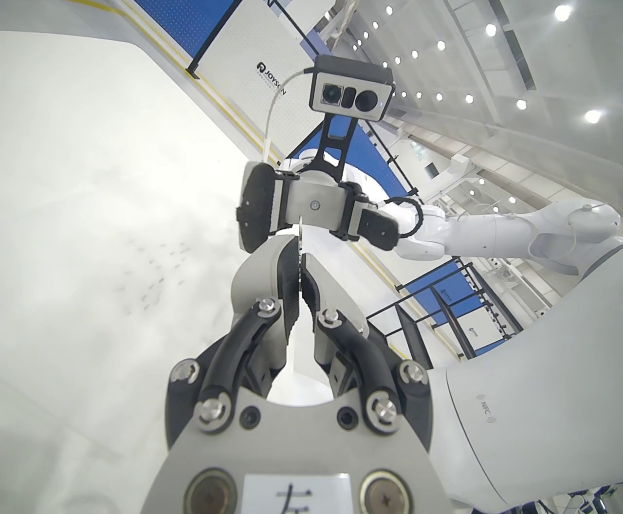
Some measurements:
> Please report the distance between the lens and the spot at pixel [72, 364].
about 0.163 m
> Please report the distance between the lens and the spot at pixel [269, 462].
about 0.053 m
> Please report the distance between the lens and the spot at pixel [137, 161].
about 0.319 m
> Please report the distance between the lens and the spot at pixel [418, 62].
about 6.051 m
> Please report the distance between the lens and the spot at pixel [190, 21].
about 2.097 m
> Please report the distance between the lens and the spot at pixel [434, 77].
about 5.958 m
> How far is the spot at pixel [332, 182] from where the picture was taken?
about 0.222 m
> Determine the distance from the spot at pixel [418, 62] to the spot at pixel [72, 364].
about 8.650 m
